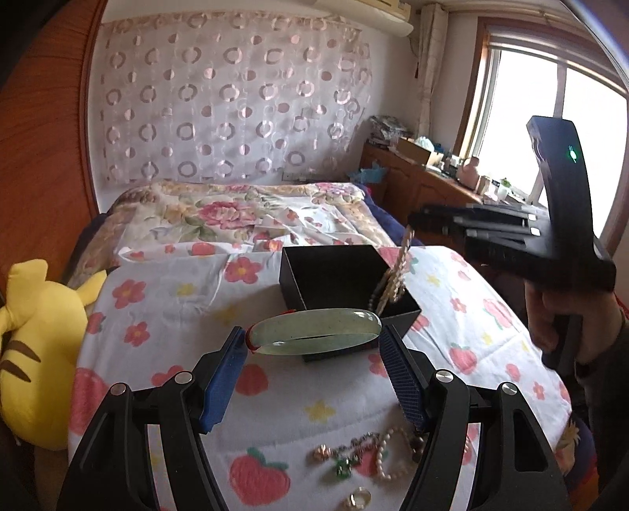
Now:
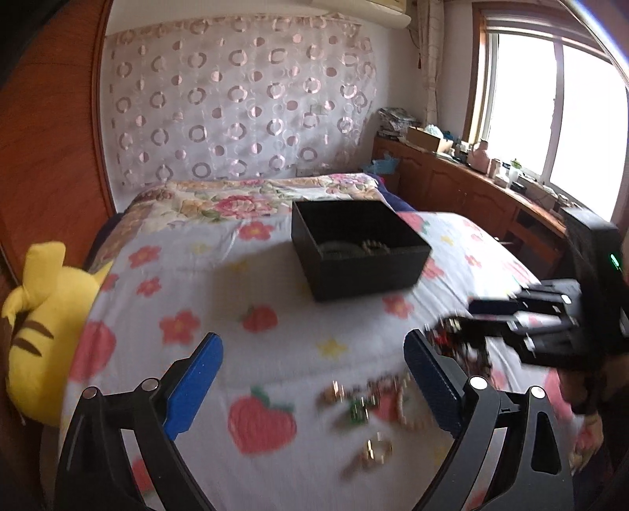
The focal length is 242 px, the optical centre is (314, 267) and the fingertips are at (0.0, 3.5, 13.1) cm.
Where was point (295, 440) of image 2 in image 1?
[289, 493]
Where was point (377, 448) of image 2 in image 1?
[358, 497]
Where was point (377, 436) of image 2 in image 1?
[359, 488]
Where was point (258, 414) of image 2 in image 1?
[256, 470]
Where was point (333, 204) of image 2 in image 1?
[322, 250]
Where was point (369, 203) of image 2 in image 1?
[359, 247]
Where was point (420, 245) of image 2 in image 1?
[409, 311]
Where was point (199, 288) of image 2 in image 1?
[187, 340]
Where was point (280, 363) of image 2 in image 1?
[273, 426]
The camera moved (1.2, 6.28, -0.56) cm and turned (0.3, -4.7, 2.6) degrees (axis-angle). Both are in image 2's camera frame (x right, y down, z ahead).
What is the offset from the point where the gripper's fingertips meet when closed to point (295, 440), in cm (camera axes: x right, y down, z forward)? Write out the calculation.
In image 1: (289, 493)
Lens distortion: too large to triangulate
Estimated depth ≈ 13.4 cm
Right of the camera ≈ -1.3 cm
Down from the camera ≈ 11.8 cm
From the fingertips = (right, down, depth) - fingertips = (-1.3, 11.8, 13.4) - (0.0, 3.5, 13.1) = (-1.3, 8.3, 0.3) cm
Between the fingers? no
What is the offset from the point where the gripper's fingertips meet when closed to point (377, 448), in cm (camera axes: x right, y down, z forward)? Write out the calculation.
In image 1: (358, 497)
Lens distortion: too large to triangulate
Estimated depth ≈ 13.0 cm
Right of the camera ≈ 4.4 cm
Down from the camera ≈ 12.7 cm
From the fingertips = (right, down, depth) - fingertips = (4.4, 12.7, 13.0) - (0.0, 3.5, 13.1) = (4.4, 9.2, -0.1) cm
Between the fingers? no
